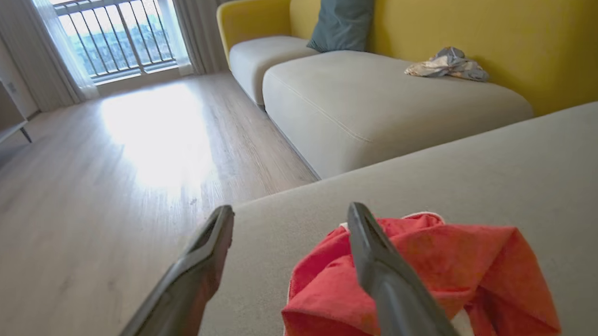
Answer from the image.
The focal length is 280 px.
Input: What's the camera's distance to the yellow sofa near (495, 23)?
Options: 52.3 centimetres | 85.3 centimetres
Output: 85.3 centimetres
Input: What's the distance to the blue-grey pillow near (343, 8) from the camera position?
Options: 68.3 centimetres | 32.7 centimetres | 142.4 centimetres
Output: 142.4 centimetres
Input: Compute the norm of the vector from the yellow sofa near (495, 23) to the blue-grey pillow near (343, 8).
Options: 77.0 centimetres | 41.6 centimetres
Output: 77.0 centimetres
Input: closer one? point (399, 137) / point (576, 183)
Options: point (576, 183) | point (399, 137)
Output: point (576, 183)
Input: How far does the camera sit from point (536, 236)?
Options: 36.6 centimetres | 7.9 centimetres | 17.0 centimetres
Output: 36.6 centimetres
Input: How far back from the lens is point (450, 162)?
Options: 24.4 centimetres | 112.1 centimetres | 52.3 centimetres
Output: 52.3 centimetres
